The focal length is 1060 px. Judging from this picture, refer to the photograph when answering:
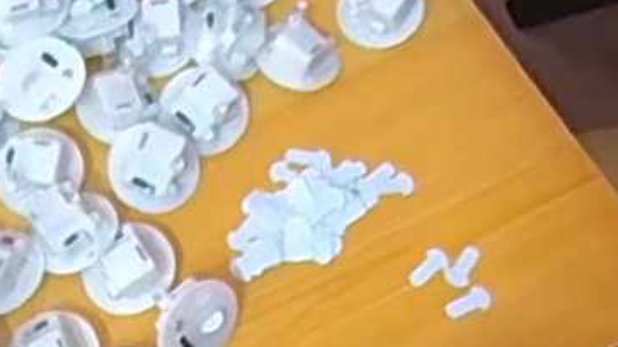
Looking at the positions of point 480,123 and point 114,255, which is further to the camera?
point 480,123

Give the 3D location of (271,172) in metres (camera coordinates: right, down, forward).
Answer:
(-0.014, 0.000, 0.394)

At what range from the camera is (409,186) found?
0.398m

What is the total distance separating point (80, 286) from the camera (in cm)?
36.5

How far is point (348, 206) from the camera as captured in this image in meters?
0.389

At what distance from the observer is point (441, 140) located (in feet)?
1.344

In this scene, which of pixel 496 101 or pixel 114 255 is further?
pixel 496 101

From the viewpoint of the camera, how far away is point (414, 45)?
423 millimetres

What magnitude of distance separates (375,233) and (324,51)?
7.1 centimetres

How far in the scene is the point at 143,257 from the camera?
1.160 feet

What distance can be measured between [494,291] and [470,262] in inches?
0.51

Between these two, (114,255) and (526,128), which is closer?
(114,255)

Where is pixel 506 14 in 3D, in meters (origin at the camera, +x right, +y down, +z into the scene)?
(0.188, -0.153, 1.062)

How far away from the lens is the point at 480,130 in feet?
1.355

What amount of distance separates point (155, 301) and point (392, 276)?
0.280 feet

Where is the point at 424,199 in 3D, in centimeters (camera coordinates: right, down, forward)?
(4.2, 1.0, 39.8)

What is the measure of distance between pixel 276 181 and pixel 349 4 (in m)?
0.078

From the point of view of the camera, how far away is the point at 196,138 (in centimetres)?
38.8

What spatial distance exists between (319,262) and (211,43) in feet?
0.297

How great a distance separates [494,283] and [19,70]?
18.5cm

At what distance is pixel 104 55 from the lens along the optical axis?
15.53 inches
